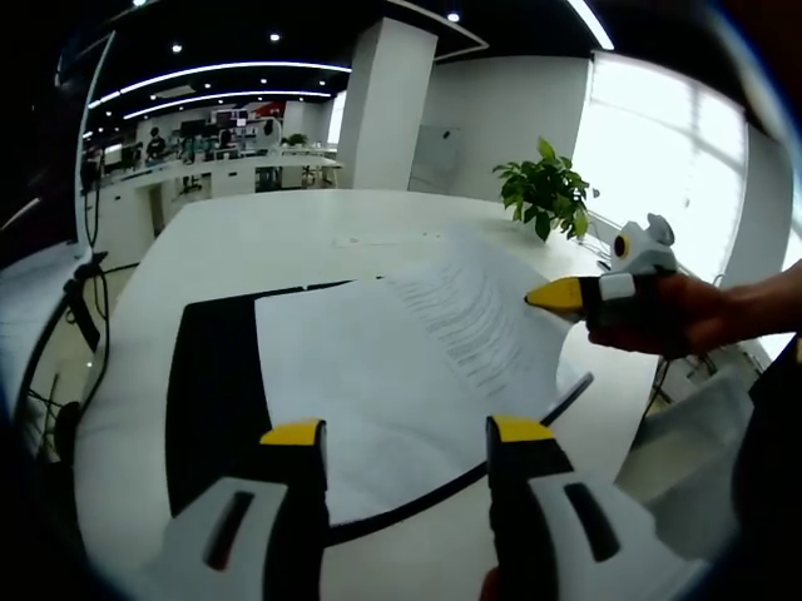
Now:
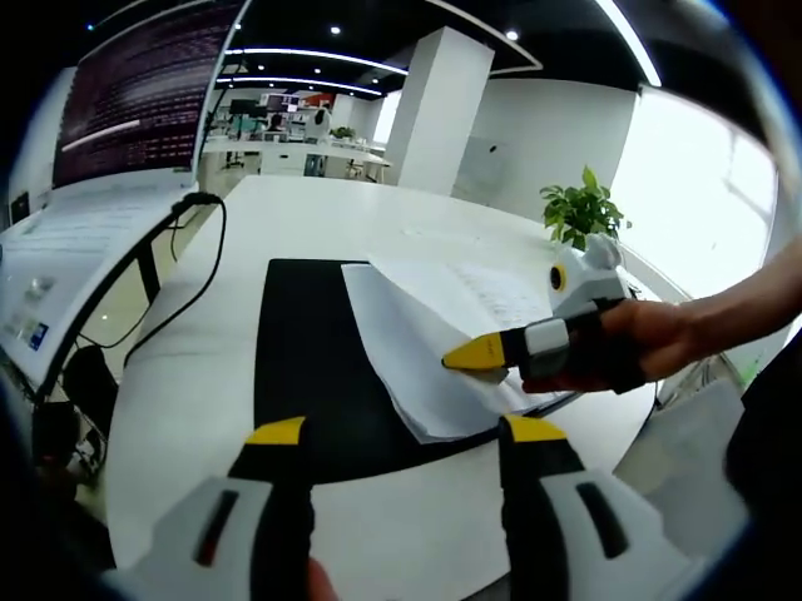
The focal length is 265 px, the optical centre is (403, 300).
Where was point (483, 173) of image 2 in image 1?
[439, 161]
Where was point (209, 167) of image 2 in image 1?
[165, 196]
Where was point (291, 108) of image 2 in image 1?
[240, 122]
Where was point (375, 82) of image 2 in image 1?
[322, 83]
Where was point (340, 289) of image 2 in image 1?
[251, 329]
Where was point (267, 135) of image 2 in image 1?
[218, 154]
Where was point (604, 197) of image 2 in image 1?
[565, 167]
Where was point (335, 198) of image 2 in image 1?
[269, 214]
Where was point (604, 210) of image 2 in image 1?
[567, 182]
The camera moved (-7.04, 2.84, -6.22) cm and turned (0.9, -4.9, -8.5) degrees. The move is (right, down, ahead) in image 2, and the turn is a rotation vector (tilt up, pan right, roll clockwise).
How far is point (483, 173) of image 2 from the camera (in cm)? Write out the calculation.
In image 1: (439, 161)
Lens distortion: too large to triangulate
Depth ~ 316.3 cm
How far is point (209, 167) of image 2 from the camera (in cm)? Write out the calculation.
In image 1: (165, 196)
Lens distortion: too large to triangulate
Depth ~ 218.8 cm
